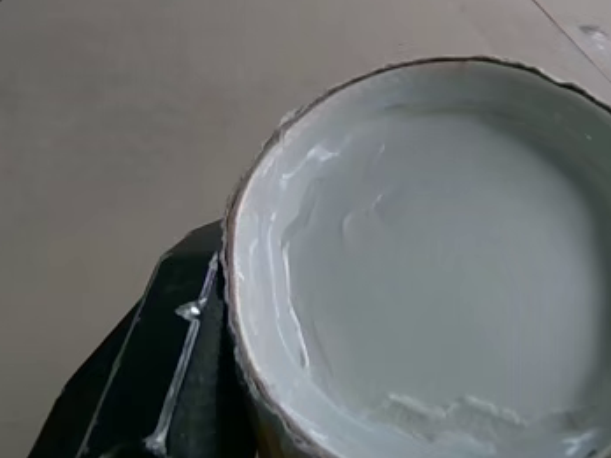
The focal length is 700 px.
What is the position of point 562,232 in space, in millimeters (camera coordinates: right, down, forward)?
(28, 0, 74)

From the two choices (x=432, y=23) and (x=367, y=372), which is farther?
(x=432, y=23)

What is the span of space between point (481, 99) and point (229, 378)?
4.3cm

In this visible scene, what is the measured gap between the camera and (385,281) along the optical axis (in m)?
0.075

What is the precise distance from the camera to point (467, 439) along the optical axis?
2.58 inches

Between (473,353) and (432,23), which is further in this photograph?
(432,23)

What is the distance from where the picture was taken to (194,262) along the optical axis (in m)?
0.075

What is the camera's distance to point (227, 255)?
0.245ft

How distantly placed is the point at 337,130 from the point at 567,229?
2.9 centimetres

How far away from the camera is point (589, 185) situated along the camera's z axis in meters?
0.075

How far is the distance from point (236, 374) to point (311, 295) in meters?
0.011

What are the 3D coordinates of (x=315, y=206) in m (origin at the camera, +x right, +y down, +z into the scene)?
(0.001, -0.003, 0.079)

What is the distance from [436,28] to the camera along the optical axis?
1.164 feet

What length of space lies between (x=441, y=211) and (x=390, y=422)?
24mm

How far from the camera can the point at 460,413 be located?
2.65 inches

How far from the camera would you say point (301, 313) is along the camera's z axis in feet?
0.242

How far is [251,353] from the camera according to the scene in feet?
0.230

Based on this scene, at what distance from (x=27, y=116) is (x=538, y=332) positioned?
0.334 metres

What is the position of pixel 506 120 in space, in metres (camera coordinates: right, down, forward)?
(0.024, -0.013, 0.080)

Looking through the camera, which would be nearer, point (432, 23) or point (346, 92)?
point (346, 92)
